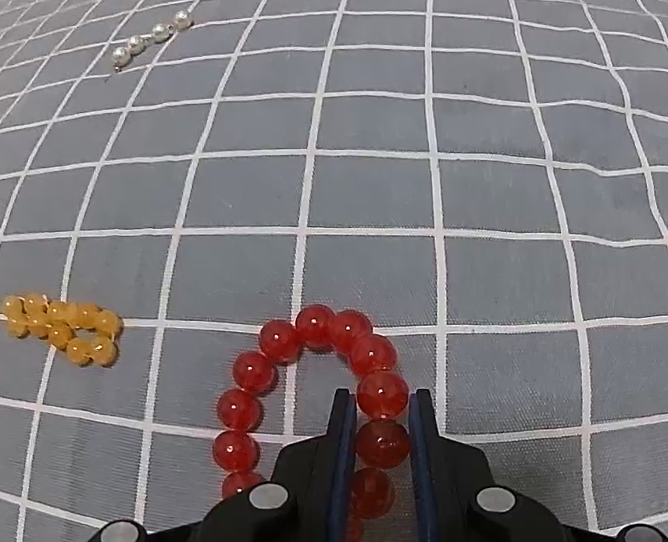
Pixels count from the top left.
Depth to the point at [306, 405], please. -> 15.2 cm
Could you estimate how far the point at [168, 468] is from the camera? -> 14.3 cm
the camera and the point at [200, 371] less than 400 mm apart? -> yes
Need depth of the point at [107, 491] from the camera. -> 13.9 cm
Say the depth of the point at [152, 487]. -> 14.0 cm
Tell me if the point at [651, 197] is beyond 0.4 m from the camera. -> no
